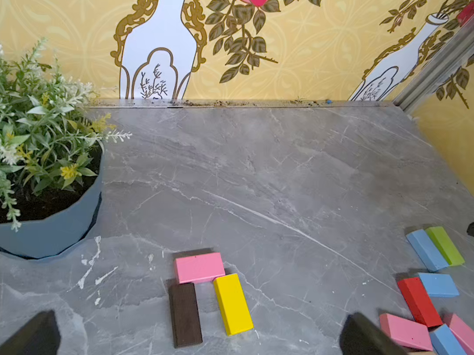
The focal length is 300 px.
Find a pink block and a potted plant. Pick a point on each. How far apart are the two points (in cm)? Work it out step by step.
Pink block: pixel (408, 333), depth ≈ 38.1 cm
Potted plant: pixel (3, 149), depth ≈ 18.8 cm
Gap across the image ≈ 45.4 cm
Depth gap = 38.1 - 18.8 = 19.3 cm
Total distance = √(gap across the image² + depth gap²) = √(45.4² + 19.3²) = 49.3 cm
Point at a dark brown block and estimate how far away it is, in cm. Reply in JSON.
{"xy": [182, 291], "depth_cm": 34.4}
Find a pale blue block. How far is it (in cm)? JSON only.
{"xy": [446, 344], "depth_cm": 38.4}
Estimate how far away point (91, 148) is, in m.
0.277
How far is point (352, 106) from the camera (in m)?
0.692
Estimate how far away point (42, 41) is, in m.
0.265
